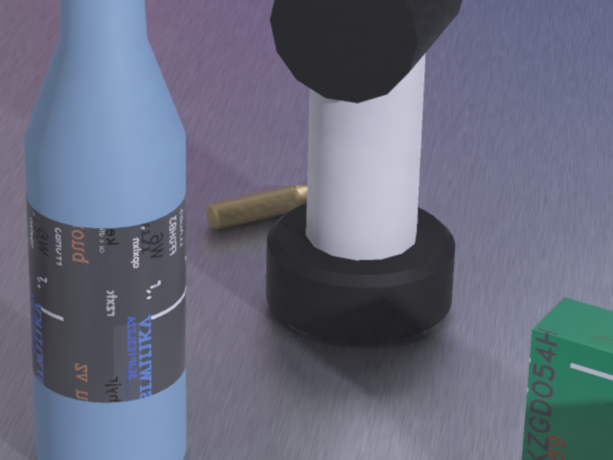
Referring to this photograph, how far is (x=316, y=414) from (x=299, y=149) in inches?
9.87

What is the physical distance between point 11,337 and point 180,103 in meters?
0.253

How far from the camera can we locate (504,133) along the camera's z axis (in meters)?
1.195

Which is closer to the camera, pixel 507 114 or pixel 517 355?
pixel 517 355

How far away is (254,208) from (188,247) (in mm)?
39

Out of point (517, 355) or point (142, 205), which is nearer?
point (142, 205)

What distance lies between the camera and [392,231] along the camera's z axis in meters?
0.995

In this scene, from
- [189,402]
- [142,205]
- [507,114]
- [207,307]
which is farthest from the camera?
[507,114]

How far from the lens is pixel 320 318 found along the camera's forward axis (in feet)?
3.264

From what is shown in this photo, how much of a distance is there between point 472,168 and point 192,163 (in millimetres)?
140

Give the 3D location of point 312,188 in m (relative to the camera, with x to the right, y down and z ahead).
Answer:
(0.003, -0.018, 0.997)

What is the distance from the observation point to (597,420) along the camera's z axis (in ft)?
2.834

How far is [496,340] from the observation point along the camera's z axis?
3.306ft

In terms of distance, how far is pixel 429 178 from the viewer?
114.7cm

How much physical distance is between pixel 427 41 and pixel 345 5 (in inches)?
1.58

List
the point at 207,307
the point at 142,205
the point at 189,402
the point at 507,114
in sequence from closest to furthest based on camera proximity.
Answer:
1. the point at 142,205
2. the point at 189,402
3. the point at 207,307
4. the point at 507,114

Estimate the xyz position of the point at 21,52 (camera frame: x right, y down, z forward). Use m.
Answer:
(-0.157, -0.098, 1.273)

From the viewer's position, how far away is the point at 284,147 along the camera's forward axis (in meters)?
1.175

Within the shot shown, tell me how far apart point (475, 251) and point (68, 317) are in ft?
0.895

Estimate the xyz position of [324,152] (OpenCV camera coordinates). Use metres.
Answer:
(0.008, -0.033, 0.982)

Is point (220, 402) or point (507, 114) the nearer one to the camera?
point (220, 402)

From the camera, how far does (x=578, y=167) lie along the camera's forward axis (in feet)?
3.812

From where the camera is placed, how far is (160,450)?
90.1 cm
